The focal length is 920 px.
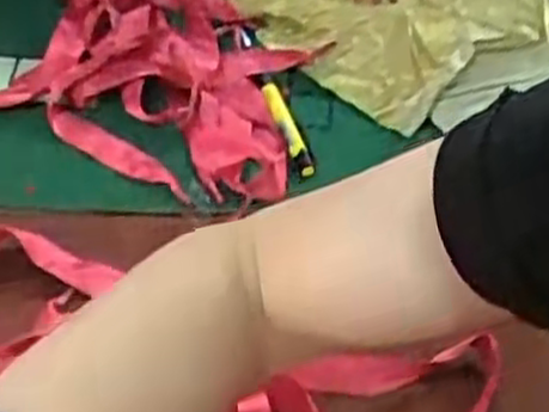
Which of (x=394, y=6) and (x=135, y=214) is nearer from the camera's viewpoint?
(x=135, y=214)

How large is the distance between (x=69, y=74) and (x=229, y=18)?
0.12m

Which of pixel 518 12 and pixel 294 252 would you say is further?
pixel 518 12

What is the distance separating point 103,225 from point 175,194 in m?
0.05

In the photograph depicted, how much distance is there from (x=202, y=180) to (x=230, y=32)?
5.32 inches

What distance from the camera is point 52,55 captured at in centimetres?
62.1

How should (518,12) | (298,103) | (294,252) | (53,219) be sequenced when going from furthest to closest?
(518,12) > (298,103) > (53,219) > (294,252)

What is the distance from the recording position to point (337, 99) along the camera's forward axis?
0.62 metres

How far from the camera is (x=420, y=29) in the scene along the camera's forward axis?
629 millimetres

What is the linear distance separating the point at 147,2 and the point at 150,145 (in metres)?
0.12

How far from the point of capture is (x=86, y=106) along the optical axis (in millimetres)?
610

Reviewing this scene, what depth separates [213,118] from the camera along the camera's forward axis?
0.60 m

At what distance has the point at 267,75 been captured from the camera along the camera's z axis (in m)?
0.62

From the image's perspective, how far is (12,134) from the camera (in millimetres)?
604

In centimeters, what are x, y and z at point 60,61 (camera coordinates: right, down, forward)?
(-14.3, -9.7, 61.7)

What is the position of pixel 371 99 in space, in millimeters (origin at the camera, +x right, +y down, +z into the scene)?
(65, -71, 619)

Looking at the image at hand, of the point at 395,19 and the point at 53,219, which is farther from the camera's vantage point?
the point at 395,19

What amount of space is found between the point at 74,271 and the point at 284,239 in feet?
0.81

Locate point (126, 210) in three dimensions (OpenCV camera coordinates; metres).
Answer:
(-0.092, 0.003, 0.565)

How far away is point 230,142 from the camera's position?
58.8cm

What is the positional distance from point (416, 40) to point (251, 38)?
0.12 meters

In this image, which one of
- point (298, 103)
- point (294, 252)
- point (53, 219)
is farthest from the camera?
point (298, 103)

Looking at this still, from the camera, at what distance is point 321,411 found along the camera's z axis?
48.7cm
